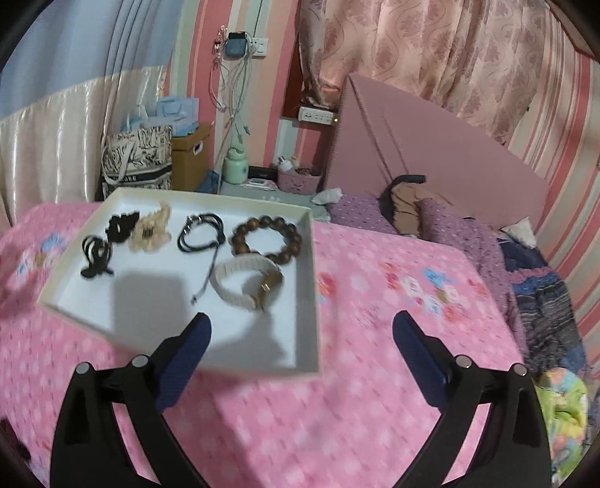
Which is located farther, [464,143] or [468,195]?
[468,195]

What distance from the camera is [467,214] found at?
1.098 metres

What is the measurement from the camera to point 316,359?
183 mm

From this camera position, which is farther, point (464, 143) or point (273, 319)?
point (464, 143)

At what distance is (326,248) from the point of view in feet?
1.062

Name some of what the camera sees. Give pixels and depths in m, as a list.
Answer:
- bed [376,414]: 0.167 m
- white watch [247,283]: 0.260 m
- shallow white tray [308,262]: 0.275 m

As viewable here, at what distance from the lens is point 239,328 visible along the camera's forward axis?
0.219 metres

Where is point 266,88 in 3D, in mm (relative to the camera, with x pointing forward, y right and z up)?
(811, -139, 651)

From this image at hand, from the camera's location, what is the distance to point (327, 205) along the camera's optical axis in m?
0.941

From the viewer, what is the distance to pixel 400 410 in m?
0.170

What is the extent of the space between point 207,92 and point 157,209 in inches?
30.92

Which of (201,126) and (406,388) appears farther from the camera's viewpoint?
(201,126)

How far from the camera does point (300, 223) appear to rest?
341mm

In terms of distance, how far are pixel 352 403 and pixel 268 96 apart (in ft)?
3.385

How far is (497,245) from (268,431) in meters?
1.056

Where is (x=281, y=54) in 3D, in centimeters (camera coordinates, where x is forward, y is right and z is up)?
(70.9, -7.5, 76.6)

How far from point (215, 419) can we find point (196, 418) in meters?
0.017

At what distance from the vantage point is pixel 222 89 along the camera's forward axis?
79.5cm
